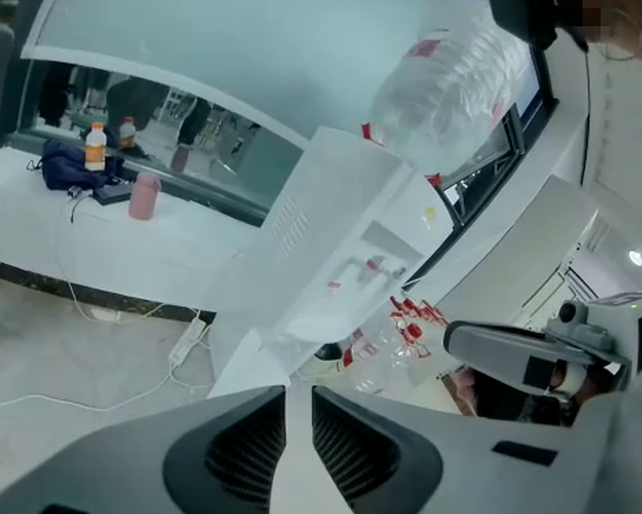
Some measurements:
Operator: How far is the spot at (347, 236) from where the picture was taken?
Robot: 32.5 centimeters
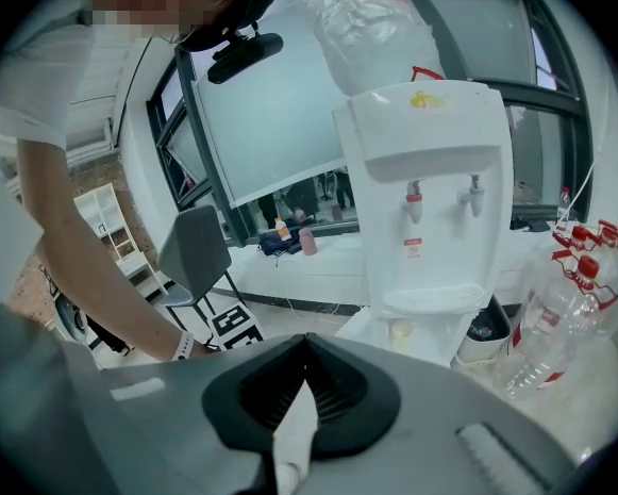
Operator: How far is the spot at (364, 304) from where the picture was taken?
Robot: 75.8 centimeters
